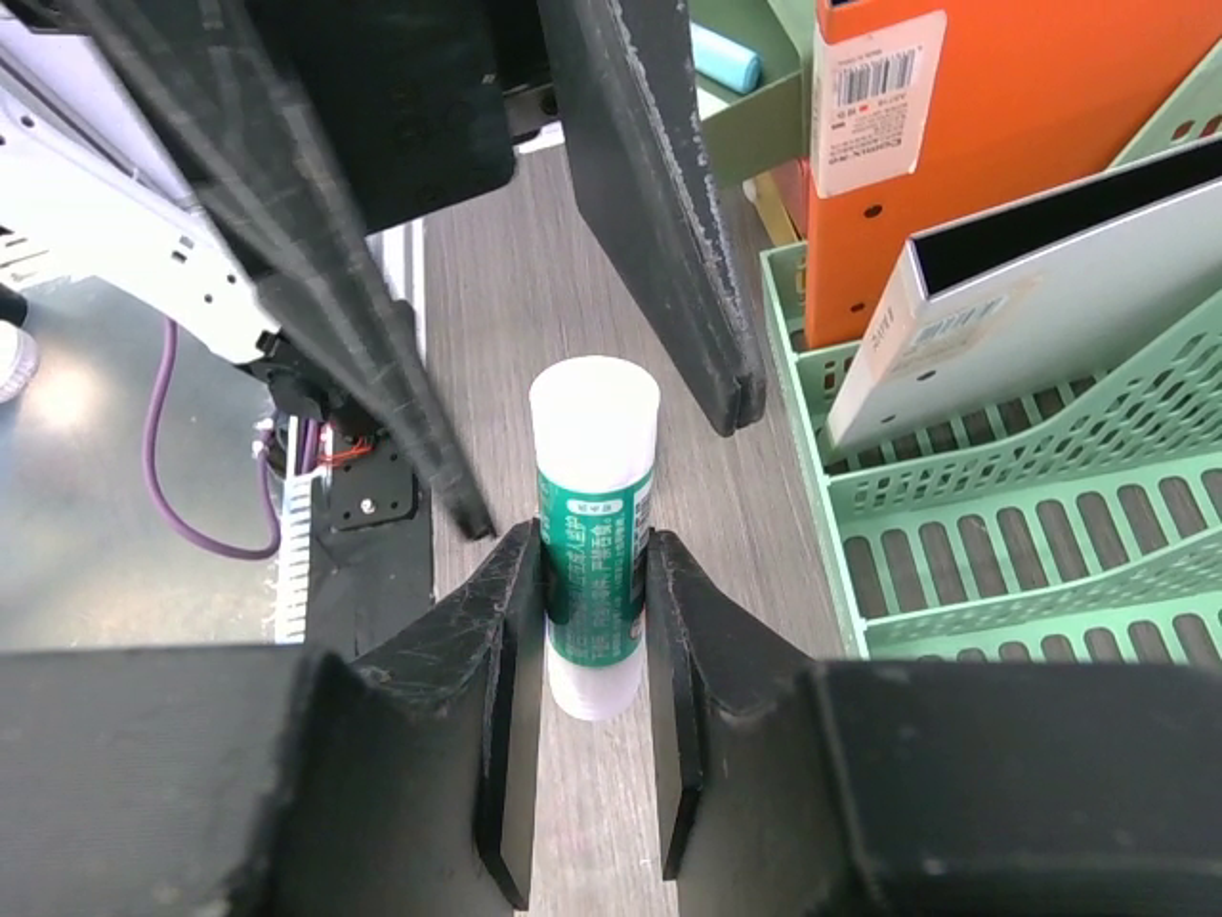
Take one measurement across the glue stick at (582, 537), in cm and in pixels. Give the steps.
True size: about 1.8 cm
Edges: (543, 537), (646, 537)
Apparent size = 646 - 543 = 103 px
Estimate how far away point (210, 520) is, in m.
0.612
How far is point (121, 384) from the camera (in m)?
0.697
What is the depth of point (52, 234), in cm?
39.0
